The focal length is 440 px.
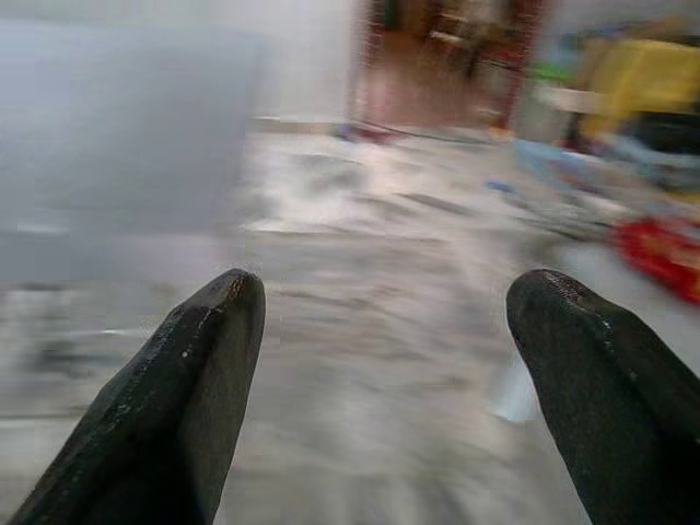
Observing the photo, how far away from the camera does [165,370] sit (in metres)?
0.06

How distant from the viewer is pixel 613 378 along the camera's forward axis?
0.07 metres

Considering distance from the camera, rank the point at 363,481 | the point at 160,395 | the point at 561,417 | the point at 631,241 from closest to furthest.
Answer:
the point at 160,395 < the point at 561,417 < the point at 631,241 < the point at 363,481

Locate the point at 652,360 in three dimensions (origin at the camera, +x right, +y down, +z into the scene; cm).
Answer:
(4.4, 1.5, 6.5)

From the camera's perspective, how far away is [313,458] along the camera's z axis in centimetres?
90.6

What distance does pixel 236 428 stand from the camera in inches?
3.15

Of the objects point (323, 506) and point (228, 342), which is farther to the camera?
point (323, 506)

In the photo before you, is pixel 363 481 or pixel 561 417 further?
pixel 363 481

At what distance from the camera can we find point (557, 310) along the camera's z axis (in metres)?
0.08

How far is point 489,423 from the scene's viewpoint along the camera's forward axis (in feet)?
3.16

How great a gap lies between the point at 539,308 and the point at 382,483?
2.923 ft

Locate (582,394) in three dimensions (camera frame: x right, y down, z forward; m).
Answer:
(0.039, 0.023, 0.073)

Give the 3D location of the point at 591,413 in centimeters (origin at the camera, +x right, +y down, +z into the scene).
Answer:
(3.9, 2.5, 7.1)

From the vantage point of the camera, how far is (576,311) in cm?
7.7

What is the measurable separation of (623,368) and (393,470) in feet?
3.02

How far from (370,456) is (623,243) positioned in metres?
0.63

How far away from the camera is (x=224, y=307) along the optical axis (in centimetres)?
7.7

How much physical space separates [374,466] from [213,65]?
32.73 inches

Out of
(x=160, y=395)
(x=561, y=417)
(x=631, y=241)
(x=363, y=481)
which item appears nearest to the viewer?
(x=160, y=395)

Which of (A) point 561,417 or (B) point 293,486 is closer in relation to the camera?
(A) point 561,417

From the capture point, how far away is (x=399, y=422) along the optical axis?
0.97 m

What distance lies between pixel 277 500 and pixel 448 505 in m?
0.33
